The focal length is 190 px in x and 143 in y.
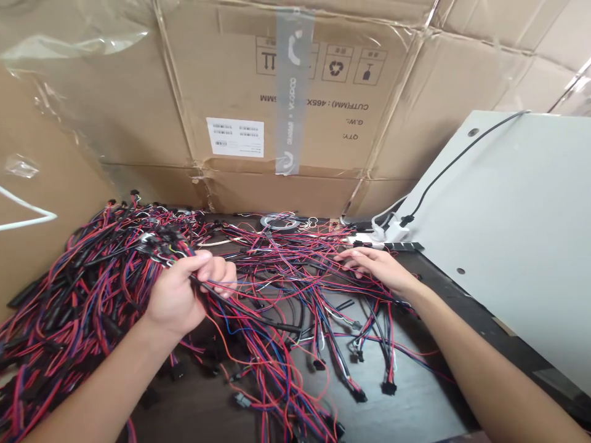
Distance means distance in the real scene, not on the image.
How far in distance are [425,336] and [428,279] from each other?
5.71 inches

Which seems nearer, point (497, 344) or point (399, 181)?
point (497, 344)

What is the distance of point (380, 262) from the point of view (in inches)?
12.72

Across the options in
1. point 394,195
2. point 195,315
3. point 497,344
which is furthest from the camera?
point 394,195

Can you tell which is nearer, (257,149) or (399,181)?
(257,149)

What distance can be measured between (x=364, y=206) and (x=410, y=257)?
193 millimetres

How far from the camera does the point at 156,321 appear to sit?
0.182 metres

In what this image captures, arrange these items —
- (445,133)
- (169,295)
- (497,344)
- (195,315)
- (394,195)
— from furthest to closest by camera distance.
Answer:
(394,195), (445,133), (497,344), (195,315), (169,295)

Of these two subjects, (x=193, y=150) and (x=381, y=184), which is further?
(x=381, y=184)

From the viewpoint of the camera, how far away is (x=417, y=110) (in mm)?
346

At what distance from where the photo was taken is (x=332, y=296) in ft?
1.135

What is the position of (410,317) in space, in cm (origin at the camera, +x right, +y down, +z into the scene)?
(19.2, 21.5, 33.0)

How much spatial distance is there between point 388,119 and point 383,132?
2.7 centimetres

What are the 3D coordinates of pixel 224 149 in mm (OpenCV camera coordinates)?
(-138, -189, 376)

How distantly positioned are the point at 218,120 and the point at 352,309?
490 mm

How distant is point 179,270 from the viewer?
18.9 centimetres

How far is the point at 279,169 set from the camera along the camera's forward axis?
0.409 meters

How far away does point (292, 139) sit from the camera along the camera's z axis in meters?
0.363

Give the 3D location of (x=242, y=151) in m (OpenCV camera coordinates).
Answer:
(-0.105, -0.186, 0.382)

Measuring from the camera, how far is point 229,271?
235mm

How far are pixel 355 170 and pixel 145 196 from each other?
521 mm

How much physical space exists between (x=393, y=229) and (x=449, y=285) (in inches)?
6.87

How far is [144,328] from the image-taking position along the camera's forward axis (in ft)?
0.591
